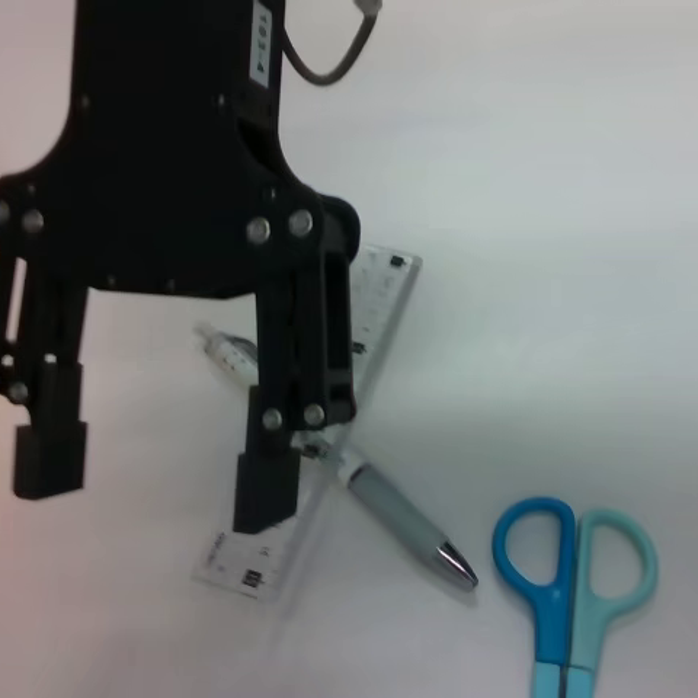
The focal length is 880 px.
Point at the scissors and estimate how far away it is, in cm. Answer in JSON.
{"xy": [573, 618], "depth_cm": 28.5}
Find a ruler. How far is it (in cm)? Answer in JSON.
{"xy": [243, 563], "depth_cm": 28.5}
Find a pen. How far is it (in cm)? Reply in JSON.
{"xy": [230, 352], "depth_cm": 34.2}
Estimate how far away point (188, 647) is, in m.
0.292
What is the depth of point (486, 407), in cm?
33.4
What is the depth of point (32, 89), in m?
0.449
